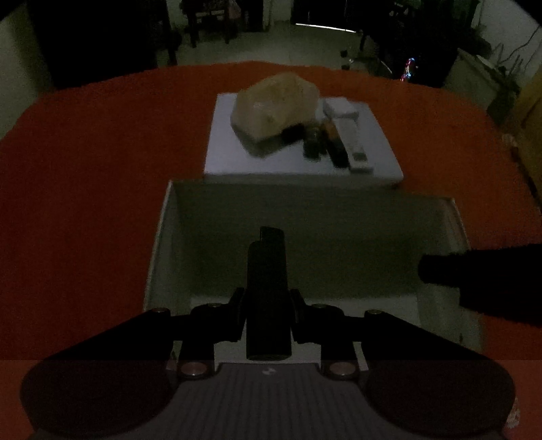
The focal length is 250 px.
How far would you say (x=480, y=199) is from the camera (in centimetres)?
44.0

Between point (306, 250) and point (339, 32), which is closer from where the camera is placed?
point (306, 250)

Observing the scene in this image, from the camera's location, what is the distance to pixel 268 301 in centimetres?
13.1

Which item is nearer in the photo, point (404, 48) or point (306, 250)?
point (306, 250)

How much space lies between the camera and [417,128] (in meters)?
0.533

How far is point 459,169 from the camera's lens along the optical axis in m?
0.478

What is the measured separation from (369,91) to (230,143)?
46.8 centimetres

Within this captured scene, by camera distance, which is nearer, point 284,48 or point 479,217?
point 479,217

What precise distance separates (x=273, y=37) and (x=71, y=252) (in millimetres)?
2497

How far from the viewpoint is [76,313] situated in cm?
29.8

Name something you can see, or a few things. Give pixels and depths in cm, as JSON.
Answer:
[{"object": "open white box", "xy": [159, 237], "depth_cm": 22.1}, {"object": "orange cloth", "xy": [85, 169], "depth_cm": 43.0}, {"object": "pale tissue pack", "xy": [274, 108], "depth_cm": 38.5}, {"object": "black cylinder", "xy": [268, 291], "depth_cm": 13.5}, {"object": "white remote", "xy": [354, 142], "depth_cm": 41.6}, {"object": "white board", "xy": [224, 149], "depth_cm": 41.5}]

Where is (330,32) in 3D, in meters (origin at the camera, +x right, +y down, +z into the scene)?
(0.678, -2.220, 2.074)

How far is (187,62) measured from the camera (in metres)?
1.643

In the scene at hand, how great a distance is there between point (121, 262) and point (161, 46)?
1.791m

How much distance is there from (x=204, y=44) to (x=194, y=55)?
25.6 centimetres

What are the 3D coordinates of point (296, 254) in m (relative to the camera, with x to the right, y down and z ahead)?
(0.038, 0.029, 0.358)

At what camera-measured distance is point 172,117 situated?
508 mm

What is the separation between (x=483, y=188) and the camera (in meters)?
0.457
